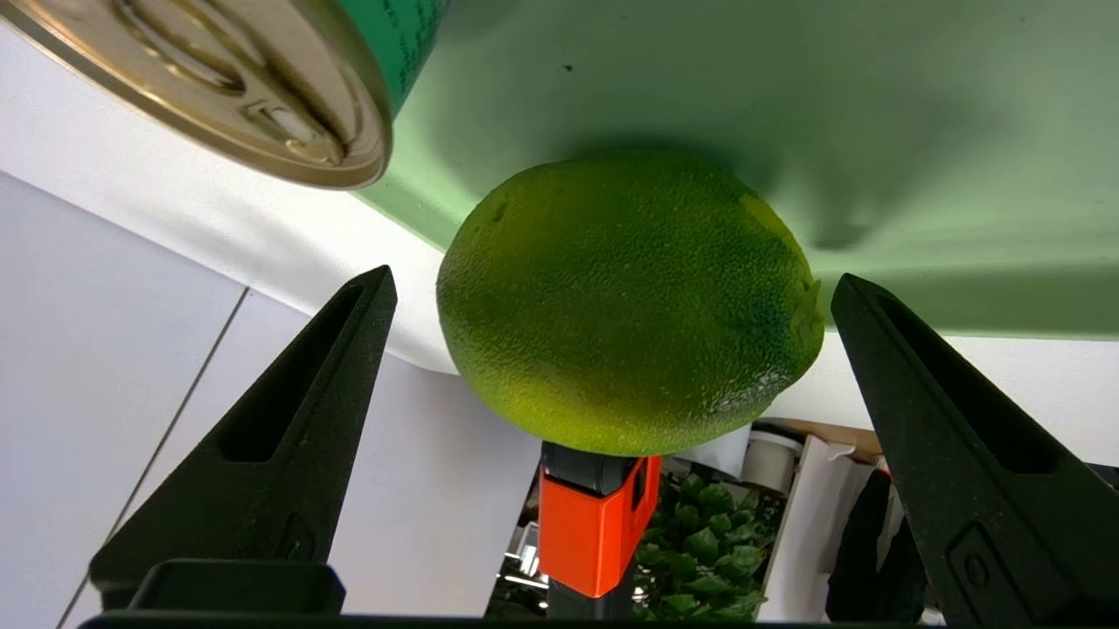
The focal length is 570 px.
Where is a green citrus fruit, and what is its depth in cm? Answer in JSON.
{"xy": [629, 298], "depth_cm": 9.3}
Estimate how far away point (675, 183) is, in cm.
9.9
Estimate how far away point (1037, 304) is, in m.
0.109
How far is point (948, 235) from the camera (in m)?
0.110
